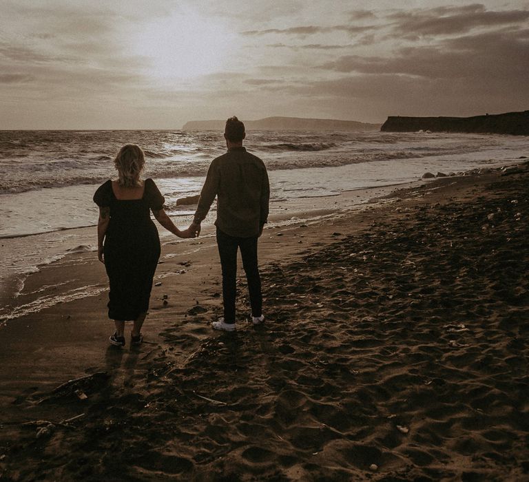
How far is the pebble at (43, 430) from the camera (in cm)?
303.3
